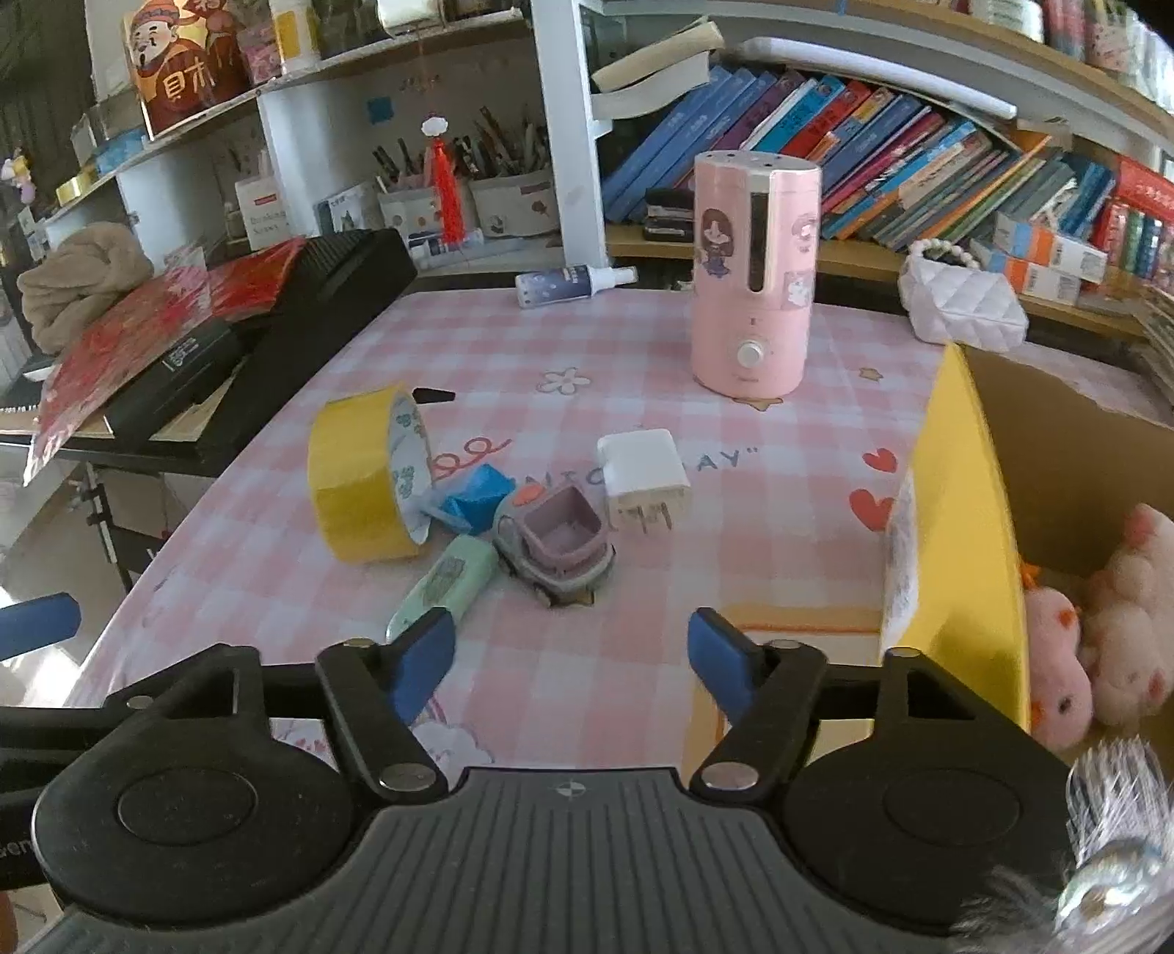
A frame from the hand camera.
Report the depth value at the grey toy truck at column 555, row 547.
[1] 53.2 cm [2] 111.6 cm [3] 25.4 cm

3

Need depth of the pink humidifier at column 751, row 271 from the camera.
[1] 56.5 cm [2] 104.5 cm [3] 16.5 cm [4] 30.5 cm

4

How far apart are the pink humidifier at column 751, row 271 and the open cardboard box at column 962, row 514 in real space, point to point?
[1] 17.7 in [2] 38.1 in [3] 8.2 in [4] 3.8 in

3

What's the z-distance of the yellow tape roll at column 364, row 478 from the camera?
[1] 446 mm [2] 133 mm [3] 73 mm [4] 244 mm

4

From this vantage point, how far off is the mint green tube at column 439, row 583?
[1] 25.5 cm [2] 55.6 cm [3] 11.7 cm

1

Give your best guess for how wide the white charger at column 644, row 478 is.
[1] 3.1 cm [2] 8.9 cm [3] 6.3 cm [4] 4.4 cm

4

